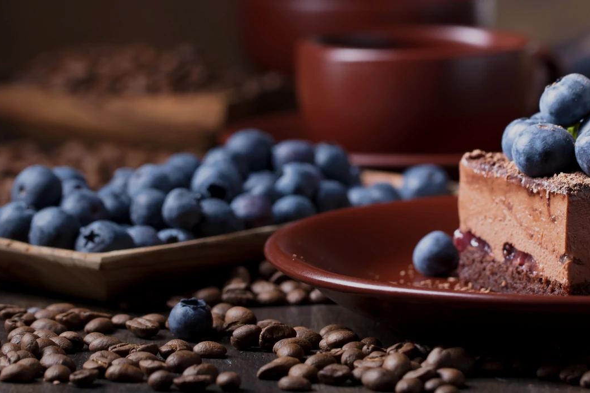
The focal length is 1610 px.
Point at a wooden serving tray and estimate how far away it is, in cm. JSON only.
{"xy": [101, 264], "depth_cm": 49.5}
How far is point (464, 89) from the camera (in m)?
0.671
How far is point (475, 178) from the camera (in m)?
0.501
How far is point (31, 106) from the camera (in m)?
0.865
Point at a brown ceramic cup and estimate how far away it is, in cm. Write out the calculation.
Location: (415, 88)
Edge pixels: (299, 92), (543, 82)
Span in pixels = √((543 - 299)² + (92 - 82)²) = 244 px
Physical span ≈ 10.3 cm
Depth = focal length · physical span / span in pixels = 1610 · 10.3 / 244 = 68.0 cm
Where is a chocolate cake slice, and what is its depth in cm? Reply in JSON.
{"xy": [585, 227], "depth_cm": 46.7}
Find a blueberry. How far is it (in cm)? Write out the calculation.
Location: (544, 151)
Edge pixels: (511, 151), (573, 150)
Span in pixels = √((573 - 511)² + (151 - 150)²) = 62 px
Physical span ≈ 1.8 cm
Depth = focal length · physical span / span in pixels = 1610 · 1.8 / 62 = 46.7 cm
